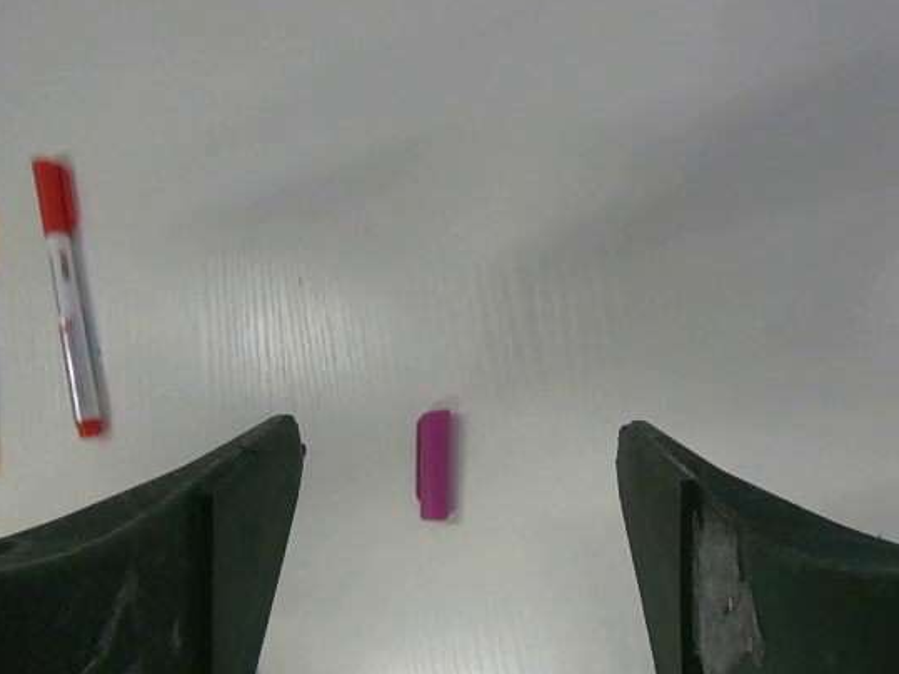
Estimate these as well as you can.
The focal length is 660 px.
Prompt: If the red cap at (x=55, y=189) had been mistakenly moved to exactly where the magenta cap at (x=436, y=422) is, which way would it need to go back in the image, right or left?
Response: Left

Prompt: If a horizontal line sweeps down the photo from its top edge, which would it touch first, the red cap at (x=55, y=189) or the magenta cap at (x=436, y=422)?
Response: The red cap

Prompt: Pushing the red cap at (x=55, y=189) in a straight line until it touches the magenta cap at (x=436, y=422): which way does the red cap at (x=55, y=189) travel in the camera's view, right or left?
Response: Right

